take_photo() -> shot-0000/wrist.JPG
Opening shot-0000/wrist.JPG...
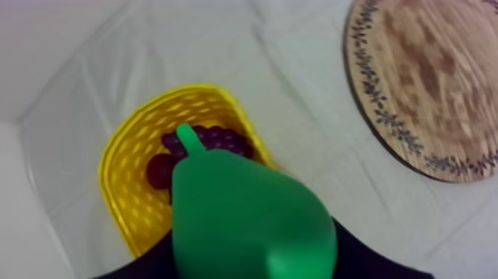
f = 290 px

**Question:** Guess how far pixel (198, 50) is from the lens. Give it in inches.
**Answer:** 15.7

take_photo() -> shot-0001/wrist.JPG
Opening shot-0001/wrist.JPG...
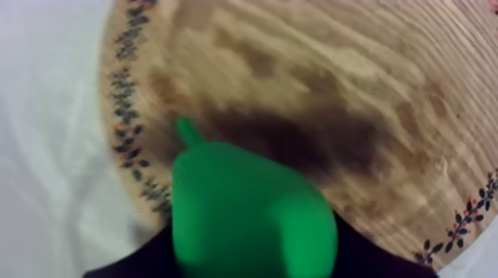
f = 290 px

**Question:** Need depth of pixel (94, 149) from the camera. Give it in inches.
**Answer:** 8.8

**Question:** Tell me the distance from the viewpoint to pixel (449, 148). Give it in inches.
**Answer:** 6.6

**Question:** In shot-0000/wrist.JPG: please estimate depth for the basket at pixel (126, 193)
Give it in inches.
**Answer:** 12.4

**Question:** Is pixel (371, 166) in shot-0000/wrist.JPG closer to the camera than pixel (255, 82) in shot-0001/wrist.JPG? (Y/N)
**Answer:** N

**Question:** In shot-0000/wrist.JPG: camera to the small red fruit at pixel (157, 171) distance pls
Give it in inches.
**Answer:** 13.4

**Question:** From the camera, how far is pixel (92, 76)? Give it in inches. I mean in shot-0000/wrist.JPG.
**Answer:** 17.4

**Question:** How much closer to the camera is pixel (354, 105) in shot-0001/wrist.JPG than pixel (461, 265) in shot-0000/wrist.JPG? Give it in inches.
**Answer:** 5.0

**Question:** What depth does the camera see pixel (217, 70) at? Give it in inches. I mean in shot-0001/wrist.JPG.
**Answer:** 7.5

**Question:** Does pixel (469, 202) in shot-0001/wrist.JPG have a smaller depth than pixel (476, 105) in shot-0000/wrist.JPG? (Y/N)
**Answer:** Y

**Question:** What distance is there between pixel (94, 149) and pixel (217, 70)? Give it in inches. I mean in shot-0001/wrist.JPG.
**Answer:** 5.1

